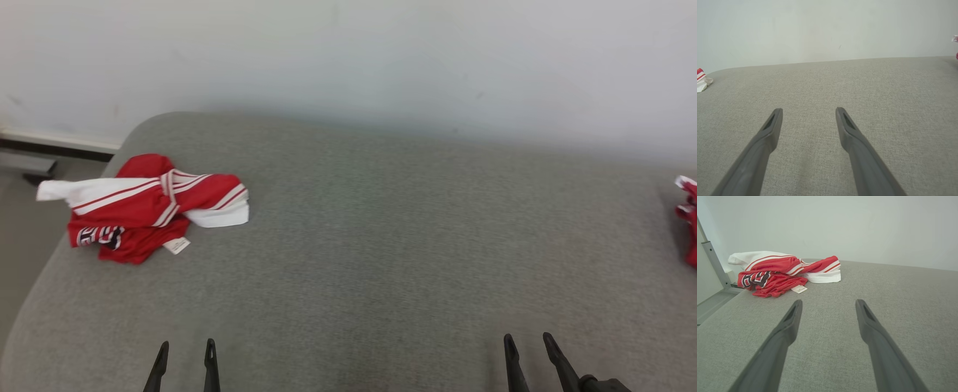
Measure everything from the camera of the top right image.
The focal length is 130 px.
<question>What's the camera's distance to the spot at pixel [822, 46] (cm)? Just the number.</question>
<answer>58.4</answer>
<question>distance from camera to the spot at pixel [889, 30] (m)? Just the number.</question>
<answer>0.511</answer>
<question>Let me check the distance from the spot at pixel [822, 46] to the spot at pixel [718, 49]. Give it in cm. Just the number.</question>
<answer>59.4</answer>
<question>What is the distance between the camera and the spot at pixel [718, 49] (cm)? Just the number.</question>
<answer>68.5</answer>
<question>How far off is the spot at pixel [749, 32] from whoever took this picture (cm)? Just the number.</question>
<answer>60.5</answer>
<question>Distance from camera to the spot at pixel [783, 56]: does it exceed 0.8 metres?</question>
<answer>no</answer>
